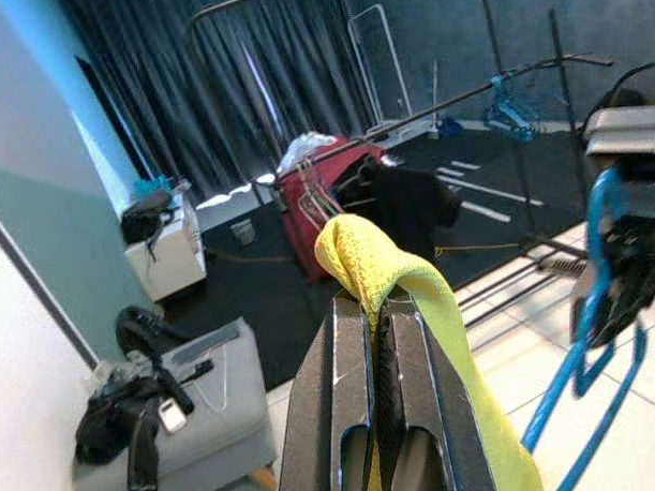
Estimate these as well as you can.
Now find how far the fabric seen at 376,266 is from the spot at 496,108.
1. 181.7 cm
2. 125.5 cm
2
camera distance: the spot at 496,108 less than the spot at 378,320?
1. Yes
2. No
2
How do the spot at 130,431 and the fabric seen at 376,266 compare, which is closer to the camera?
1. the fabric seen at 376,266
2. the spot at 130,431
1
